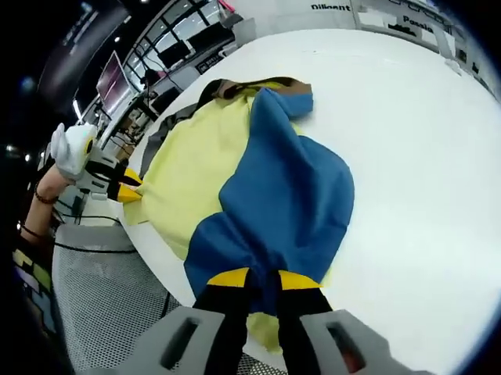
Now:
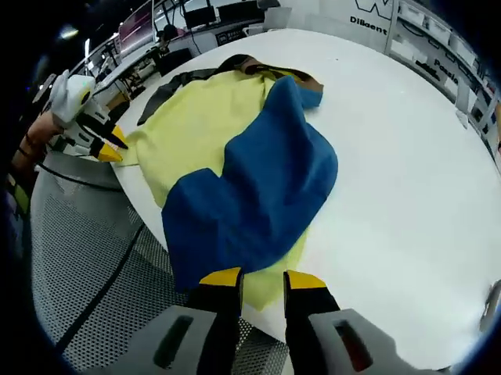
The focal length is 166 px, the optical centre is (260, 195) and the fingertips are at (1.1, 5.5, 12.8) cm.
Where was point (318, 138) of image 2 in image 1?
[320, 153]
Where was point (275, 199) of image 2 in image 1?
[286, 242]
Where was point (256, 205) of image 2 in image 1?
[266, 255]
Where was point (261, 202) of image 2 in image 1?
[272, 249]
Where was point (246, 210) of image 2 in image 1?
[264, 260]
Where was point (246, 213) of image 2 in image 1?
[265, 264]
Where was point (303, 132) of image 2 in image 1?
[297, 151]
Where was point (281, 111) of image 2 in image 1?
[267, 131]
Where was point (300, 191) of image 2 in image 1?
[313, 226]
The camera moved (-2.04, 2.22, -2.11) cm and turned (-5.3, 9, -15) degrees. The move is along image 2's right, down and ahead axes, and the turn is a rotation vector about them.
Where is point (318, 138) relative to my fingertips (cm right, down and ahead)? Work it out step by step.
Match in image 1: (320, 153)
Lens distortion: too large to triangulate
Depth by eye: about 15.7 cm
Right of the camera: about 6.0 cm
Down from the camera: about -5.9 cm
From the fingertips = (right, down, depth) - fingertips = (6.0, -5.9, 15.7) - (1.1, 5.5, 12.8) = (4.9, -11.4, 2.9) cm
Between the fingers? no
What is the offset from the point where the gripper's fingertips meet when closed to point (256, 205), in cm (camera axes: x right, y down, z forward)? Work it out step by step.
Match in image 1: (266, 255)
Lens distortion: too large to triangulate
Depth by eye: about 14.3 cm
Right of the camera = (x - centre x) * depth / focal length = (256 - 260) * 14.3 / 166 = -0.3 cm
Down from the camera = (y - centre y) * depth / focal length = (205 - 195) * 14.3 / 166 = 0.9 cm
From the fingertips = (right, down, depth) - fingertips = (-0.3, 0.9, 14.3) - (1.1, 5.5, 12.8) = (-1.4, -4.6, 1.5) cm
Between the fingers? no
